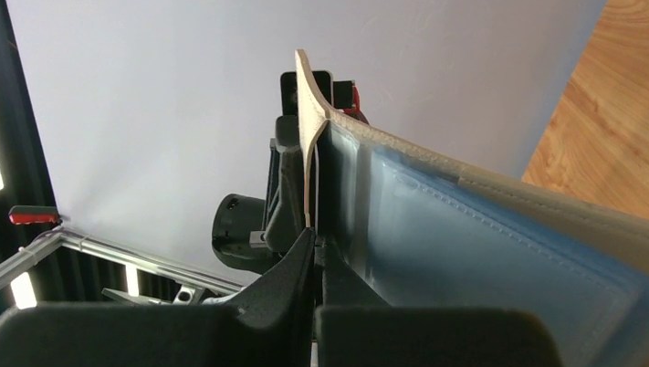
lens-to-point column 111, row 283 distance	321.7 centimeters
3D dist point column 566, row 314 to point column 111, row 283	369.0 centimeters
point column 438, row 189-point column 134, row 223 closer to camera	point column 438, row 189
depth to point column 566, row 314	8.5 centimeters
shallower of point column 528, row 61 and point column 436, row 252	point column 436, row 252
